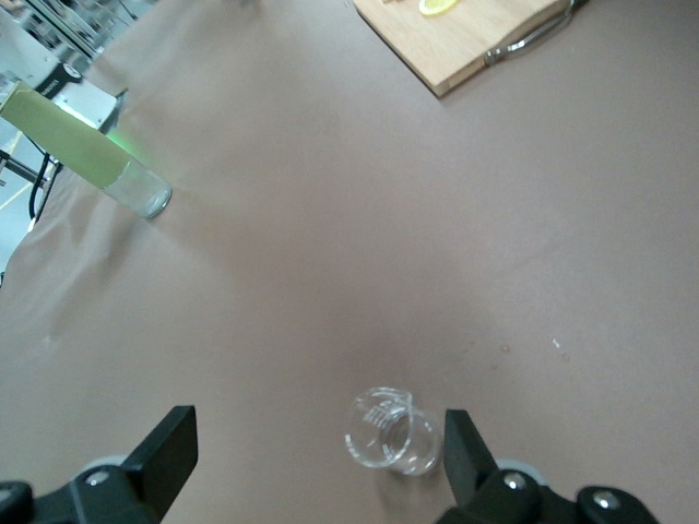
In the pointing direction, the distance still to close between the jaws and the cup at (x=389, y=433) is 14 cm.
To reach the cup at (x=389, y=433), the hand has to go right.
